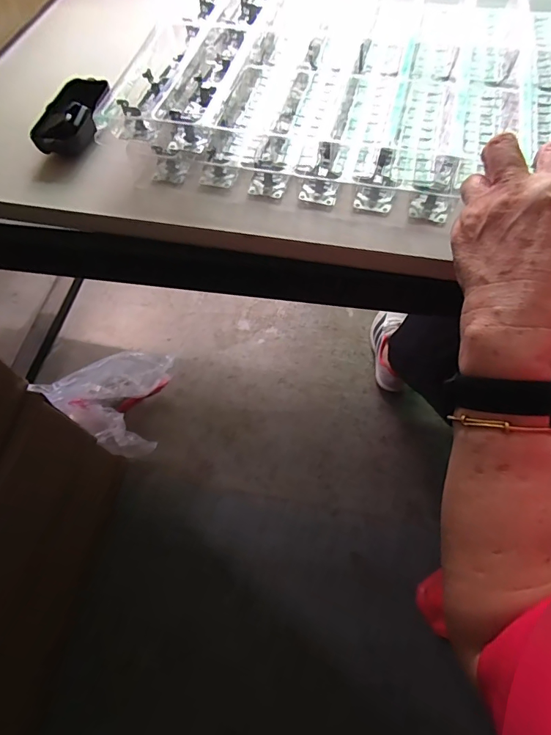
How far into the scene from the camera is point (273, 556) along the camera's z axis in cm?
90.8

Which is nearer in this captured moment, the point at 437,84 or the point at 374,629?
the point at 437,84

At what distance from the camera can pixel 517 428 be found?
263 millimetres

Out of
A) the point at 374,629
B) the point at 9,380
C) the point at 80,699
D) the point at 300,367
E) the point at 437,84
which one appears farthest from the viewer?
the point at 300,367

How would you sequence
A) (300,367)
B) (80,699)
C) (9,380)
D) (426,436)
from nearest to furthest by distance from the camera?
(9,380)
(80,699)
(426,436)
(300,367)

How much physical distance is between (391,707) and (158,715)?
0.429 meters

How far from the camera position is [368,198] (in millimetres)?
389

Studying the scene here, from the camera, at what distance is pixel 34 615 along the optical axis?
0.707m

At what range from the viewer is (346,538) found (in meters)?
0.931

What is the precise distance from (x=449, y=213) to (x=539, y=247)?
5.48 inches

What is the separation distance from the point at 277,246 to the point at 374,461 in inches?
28.75

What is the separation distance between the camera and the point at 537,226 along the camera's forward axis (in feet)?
0.867

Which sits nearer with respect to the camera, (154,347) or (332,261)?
(332,261)

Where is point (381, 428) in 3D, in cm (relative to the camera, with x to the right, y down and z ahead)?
(26.5, 15.1, 104.3)

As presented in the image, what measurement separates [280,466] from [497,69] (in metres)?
0.828

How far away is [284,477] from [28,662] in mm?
574

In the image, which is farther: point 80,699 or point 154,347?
point 154,347

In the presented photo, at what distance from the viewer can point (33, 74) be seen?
525 millimetres

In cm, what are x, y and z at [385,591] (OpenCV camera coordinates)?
(23.0, 47.0, 87.4)

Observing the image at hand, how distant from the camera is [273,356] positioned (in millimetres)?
1145

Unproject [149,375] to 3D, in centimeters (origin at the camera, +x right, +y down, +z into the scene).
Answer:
(-32.0, 1.9, 105.5)

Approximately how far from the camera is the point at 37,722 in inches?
25.42

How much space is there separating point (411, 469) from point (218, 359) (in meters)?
0.567
